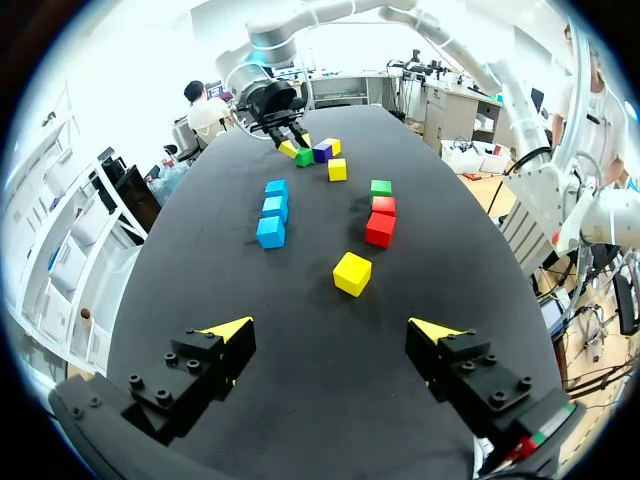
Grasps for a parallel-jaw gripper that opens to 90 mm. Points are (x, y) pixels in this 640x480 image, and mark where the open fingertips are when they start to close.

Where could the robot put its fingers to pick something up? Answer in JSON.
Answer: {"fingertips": [[324, 175], [351, 173]]}

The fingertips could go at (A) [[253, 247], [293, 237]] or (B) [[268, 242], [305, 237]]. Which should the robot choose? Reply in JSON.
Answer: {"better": "A", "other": "finger_hits_object"}

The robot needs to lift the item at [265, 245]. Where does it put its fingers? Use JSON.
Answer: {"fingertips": [[256, 239], [291, 233]]}

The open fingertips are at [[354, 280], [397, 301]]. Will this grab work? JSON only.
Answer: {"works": false, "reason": "finger_hits_object"}

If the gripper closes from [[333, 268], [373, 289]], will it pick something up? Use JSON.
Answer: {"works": true}

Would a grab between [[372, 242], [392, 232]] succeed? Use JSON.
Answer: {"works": false, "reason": "too_narrow"}

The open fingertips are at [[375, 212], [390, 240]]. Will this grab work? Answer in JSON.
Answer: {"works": false, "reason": "too_narrow"}

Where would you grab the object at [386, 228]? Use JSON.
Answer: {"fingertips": [[363, 222], [402, 228]]}

